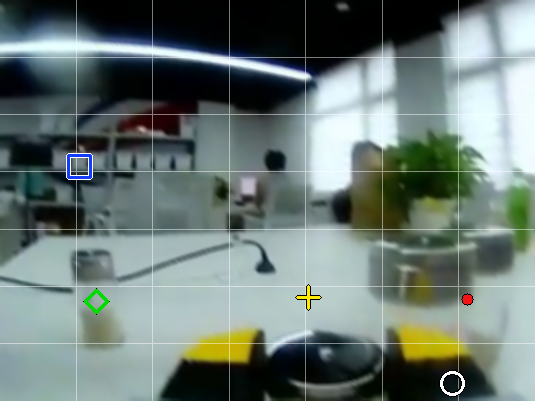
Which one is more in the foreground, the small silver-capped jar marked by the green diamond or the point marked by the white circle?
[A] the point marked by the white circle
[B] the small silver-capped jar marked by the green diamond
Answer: [A]
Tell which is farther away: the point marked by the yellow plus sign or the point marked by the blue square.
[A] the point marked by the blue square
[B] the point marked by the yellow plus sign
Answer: [A]
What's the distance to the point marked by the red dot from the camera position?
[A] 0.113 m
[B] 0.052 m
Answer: [A]
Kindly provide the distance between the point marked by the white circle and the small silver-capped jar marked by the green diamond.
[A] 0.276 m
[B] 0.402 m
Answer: [A]
